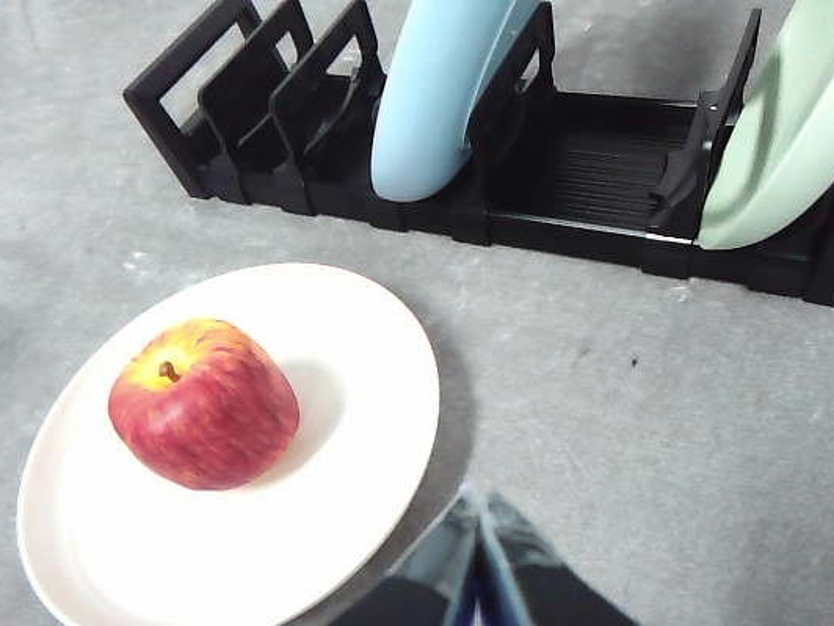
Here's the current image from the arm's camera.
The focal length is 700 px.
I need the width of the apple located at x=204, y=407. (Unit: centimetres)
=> Close to 7 cm.
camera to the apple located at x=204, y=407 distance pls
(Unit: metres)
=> 0.28 m or so.
